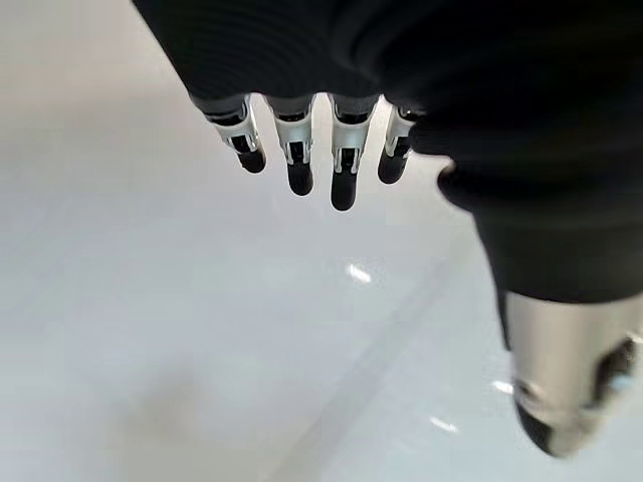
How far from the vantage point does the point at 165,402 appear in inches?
20.45

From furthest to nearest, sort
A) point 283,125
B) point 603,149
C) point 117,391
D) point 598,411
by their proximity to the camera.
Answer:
point 117,391 > point 283,125 > point 598,411 > point 603,149

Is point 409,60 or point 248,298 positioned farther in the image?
point 248,298

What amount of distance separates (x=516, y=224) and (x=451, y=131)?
3.0 centimetres

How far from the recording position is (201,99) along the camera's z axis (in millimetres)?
89

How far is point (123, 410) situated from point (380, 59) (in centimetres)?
63.3

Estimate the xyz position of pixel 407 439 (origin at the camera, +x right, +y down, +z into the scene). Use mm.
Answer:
(134, 306, 535)

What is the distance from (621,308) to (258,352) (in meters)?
0.510

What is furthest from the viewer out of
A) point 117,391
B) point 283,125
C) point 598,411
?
point 117,391

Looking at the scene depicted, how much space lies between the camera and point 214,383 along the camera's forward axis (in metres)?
0.528

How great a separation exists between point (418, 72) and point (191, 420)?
604 mm

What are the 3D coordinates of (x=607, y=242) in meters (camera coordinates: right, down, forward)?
(0.082, -0.005, 0.092)

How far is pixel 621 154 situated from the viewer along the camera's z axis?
51mm

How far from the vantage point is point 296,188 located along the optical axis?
176mm

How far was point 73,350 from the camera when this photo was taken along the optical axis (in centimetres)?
51.4

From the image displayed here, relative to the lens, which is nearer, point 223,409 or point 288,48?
point 288,48

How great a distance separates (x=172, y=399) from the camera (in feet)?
1.708

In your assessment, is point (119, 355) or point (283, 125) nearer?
point (283, 125)

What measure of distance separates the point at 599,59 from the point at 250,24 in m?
0.071

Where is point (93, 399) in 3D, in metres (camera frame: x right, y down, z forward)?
(-0.378, 0.226, 0.508)

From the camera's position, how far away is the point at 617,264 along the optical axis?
9.7 cm

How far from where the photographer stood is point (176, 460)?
0.506 m

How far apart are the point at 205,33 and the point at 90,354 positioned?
2.019 feet
